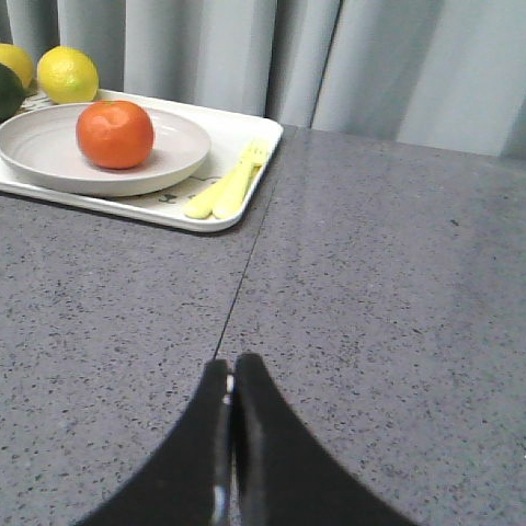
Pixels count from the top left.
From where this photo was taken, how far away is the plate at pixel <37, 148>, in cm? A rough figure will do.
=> 53 cm
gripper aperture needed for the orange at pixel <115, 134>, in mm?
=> 68 mm
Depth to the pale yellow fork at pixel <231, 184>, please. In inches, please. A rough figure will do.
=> 19 in
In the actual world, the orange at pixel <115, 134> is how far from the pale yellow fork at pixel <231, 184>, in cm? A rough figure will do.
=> 11 cm
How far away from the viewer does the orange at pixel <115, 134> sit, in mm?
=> 476 mm
